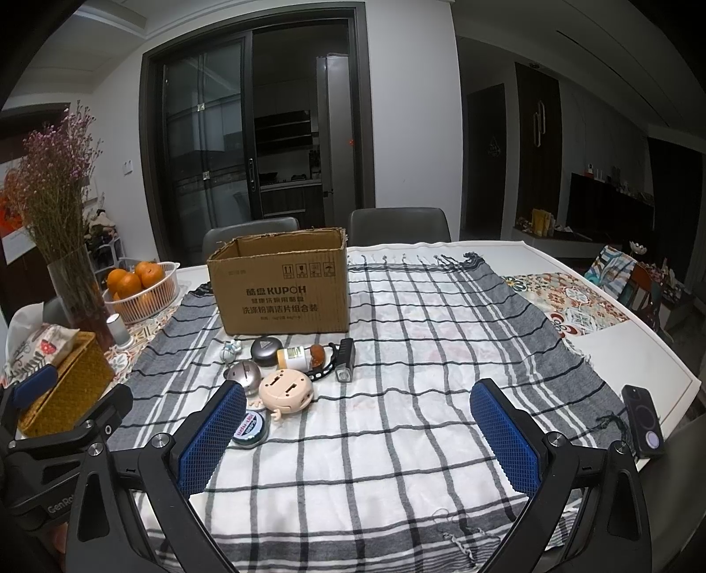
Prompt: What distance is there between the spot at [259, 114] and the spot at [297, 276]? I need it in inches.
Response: About 142 inches

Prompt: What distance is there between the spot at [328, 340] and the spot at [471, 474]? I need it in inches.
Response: About 12 inches

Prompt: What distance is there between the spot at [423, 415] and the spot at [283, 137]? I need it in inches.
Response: About 148 inches

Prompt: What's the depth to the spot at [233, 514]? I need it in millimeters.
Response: About 193 millimeters

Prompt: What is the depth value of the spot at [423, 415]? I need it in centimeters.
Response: About 31 centimeters

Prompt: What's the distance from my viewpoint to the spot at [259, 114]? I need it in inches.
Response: About 110 inches

